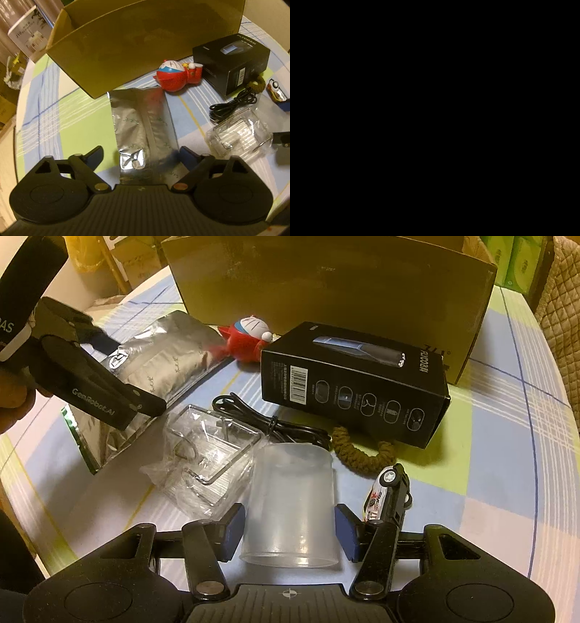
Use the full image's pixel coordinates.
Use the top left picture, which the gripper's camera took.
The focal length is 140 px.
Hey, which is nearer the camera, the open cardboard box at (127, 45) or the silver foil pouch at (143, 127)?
silver foil pouch
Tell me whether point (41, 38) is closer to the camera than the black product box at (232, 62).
No.
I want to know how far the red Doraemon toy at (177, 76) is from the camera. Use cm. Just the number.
16.5
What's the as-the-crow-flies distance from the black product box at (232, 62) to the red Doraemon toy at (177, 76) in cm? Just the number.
7.8
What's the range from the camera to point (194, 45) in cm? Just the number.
19.8
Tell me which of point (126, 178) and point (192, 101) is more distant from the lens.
point (192, 101)
